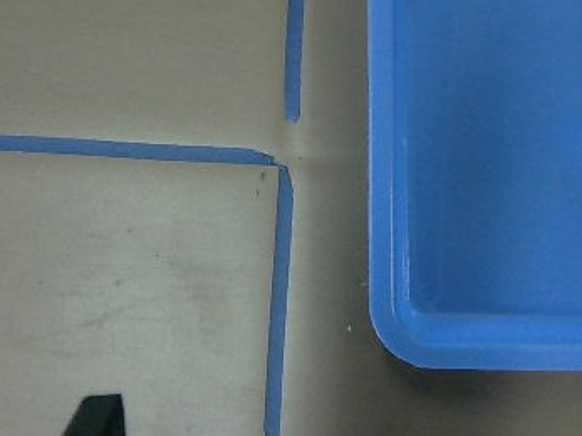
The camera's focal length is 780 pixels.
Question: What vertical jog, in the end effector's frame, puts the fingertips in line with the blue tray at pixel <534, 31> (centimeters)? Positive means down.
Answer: -7.7

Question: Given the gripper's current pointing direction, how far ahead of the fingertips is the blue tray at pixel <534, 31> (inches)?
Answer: 12.9

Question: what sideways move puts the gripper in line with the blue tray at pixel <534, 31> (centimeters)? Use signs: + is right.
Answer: 12.5

